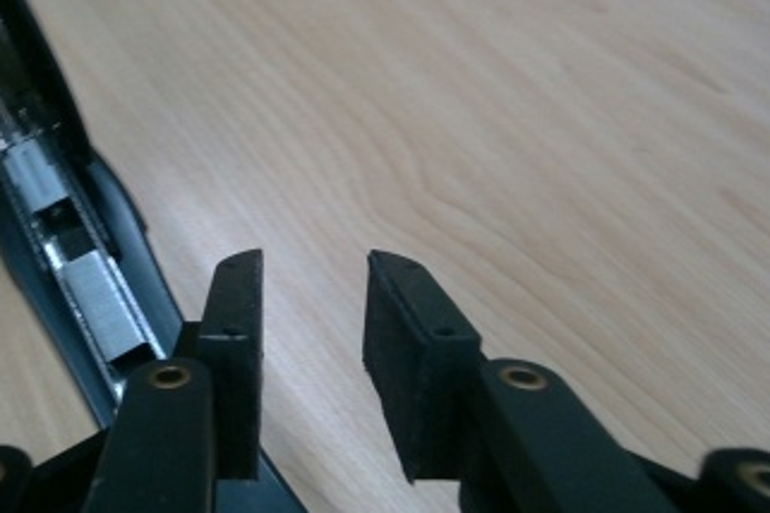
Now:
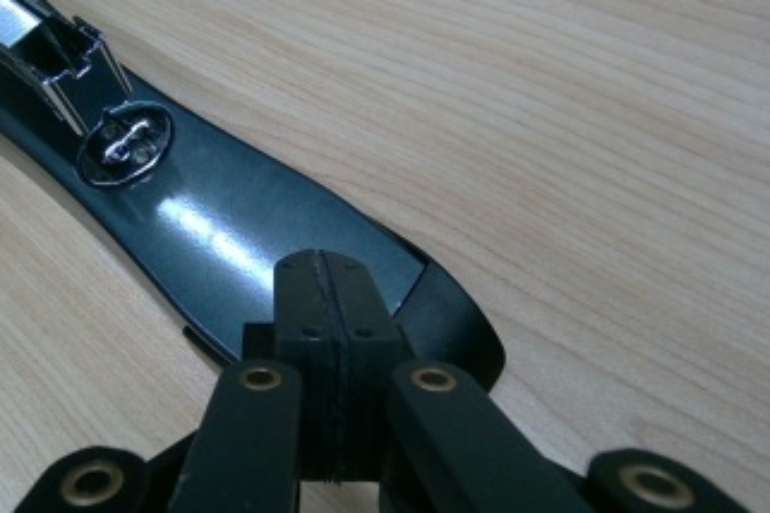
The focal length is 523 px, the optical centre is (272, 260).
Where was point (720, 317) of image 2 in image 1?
out of view
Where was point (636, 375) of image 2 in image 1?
out of view
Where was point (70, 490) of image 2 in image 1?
on the gripper
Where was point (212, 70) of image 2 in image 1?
[273, 352]
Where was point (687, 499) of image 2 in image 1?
on the gripper
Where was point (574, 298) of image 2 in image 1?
out of view
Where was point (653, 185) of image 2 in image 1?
out of view
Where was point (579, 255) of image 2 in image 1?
out of view
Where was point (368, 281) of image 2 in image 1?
on the gripper
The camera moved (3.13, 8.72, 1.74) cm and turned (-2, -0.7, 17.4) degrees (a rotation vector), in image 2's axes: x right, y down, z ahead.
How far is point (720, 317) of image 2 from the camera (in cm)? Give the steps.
Same point in image 1: out of view, so can't triangulate
Estimated depth ≈ 11.6 cm
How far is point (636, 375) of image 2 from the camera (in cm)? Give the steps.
Same point in image 1: out of view, so can't triangulate
Estimated depth ≈ 11.4 cm
